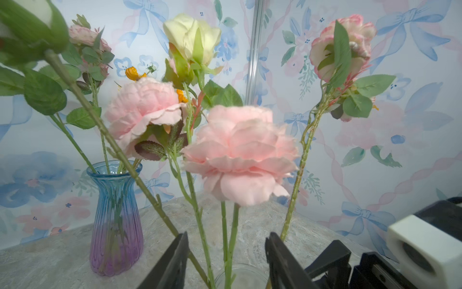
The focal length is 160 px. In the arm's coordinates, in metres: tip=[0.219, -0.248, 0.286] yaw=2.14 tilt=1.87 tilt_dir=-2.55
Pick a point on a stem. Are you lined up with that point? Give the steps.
Stem: pixel (52, 57)
Where the gripper would land if lowered straight down: (225, 241)
Offset right in the picture ≈ -0.115 m
Offset up in the picture ≈ 0.024 m
Picture right, in the arm's axes = (cos(yaw), sin(yaw)) = (cos(2.14), sin(2.14)) = (-0.539, 0.842)
Picture up, in the arm's axes = (-sin(yaw), cos(yaw)) = (-0.842, -0.539)
Move = offset right * picture right + offset up * picture up = -0.115 * (-0.539, 0.842) + 0.024 * (-0.842, -0.539) = (0.042, -0.110) m
Goal = tip + move = (0.219, -0.248) + (0.042, -0.110) = (0.261, -0.358) m
Length of the move = sqrt(0.042^2 + (-0.110)^2) = 0.118 m
Lined up (within 0.02 m)? 0.118 >= 0.02, so no
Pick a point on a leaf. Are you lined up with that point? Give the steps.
Leaf: pixel (373, 84)
Where the gripper would land if lowered straight down: (225, 241)
Offset right in the picture ≈ 0.212 m
Offset up in the picture ≈ 0.164 m
Picture right, in the arm's axes = (cos(yaw), sin(yaw)) = (cos(2.14), sin(2.14)) = (-0.539, 0.842)
Picture up, in the arm's axes = (-sin(yaw), cos(yaw)) = (-0.842, -0.539)
Move = offset right * picture right + offset up * picture up = 0.212 * (-0.539, 0.842) + 0.164 * (-0.842, -0.539) = (-0.252, 0.090) m
Goal = tip + move = (0.219, -0.248) + (-0.252, 0.090) = (-0.033, -0.158) m
Length of the move = sqrt((-0.252)^2 + 0.090^2) = 0.268 m
Lined up (within 0.02 m)? 0.268 >= 0.02, so no
